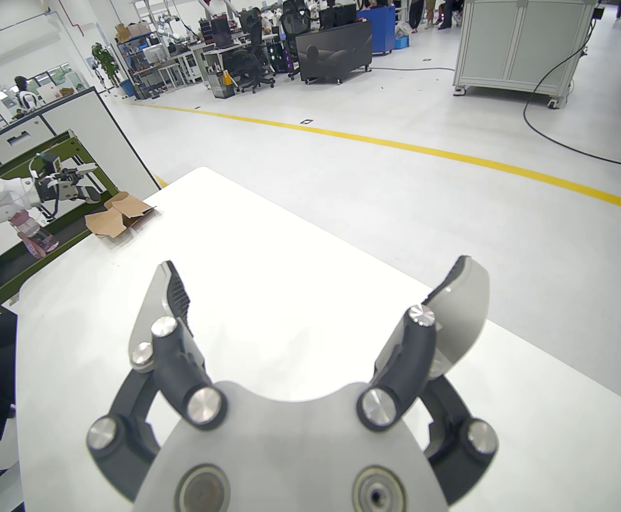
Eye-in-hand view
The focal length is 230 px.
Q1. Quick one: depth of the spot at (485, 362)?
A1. 9.8 in

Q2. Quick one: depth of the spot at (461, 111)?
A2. 85.1 in

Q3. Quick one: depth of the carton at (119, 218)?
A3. 21.3 in

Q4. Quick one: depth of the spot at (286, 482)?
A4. 1.8 in

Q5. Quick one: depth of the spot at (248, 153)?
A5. 88.4 in

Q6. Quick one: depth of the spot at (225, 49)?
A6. 97.1 in

